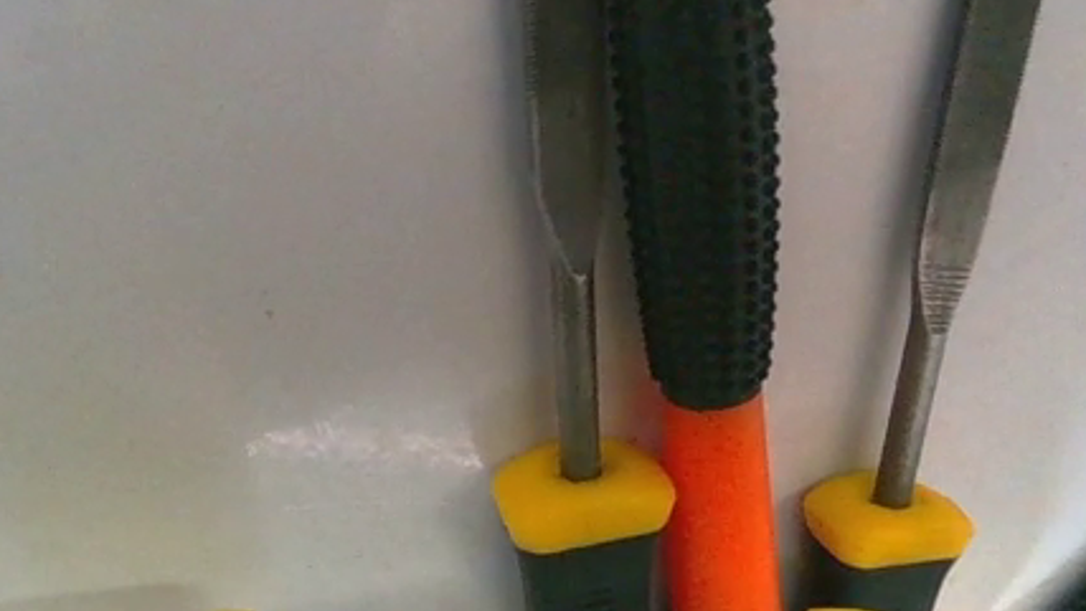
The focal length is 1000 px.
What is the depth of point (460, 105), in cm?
8.6
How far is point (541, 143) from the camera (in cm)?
8.5
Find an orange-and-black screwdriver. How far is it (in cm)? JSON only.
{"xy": [693, 34], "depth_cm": 7.9}
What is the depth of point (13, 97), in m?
0.077
